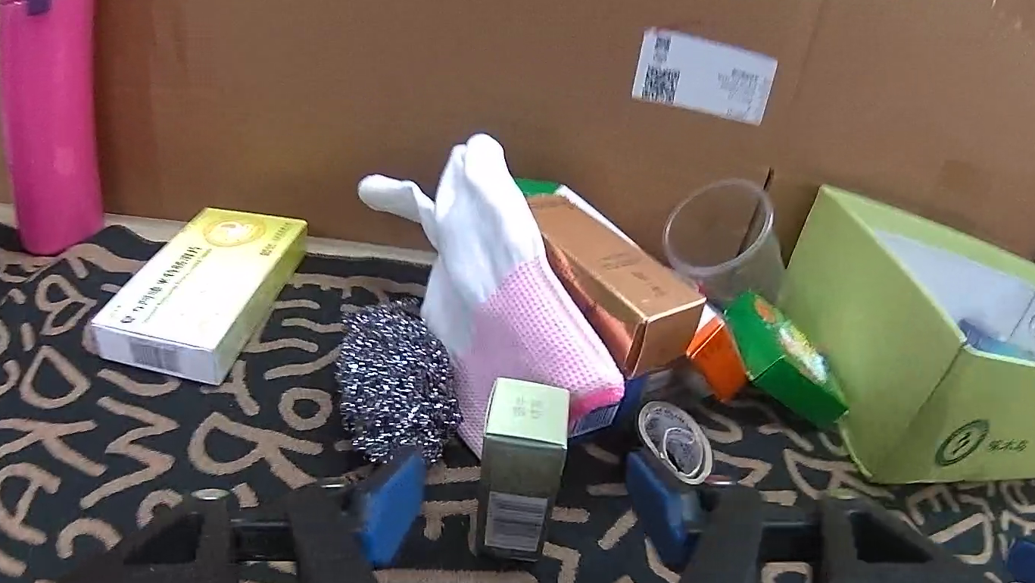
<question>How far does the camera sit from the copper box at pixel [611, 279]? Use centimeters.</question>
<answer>17.7 centimeters</answer>
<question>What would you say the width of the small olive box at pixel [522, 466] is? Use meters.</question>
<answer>0.023 meters</answer>
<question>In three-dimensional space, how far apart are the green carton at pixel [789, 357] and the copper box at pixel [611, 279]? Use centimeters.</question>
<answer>12.1 centimeters</answer>
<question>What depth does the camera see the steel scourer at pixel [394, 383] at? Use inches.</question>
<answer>7.2 inches</answer>
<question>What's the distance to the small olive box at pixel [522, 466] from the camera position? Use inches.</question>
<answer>5.9 inches</answer>
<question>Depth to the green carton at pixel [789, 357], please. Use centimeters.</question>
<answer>24.4 centimeters</answer>
